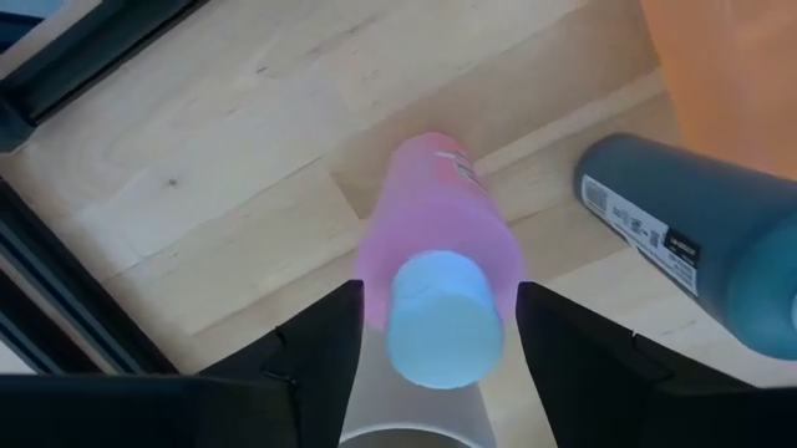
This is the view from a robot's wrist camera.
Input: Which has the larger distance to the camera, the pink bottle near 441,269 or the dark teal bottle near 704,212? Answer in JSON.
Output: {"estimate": "dark teal bottle"}
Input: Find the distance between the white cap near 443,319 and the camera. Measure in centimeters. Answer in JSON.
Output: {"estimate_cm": 9}
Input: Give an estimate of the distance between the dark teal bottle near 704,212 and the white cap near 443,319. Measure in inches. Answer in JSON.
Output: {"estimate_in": 4}
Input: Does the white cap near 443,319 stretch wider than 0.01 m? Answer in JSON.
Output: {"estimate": true}
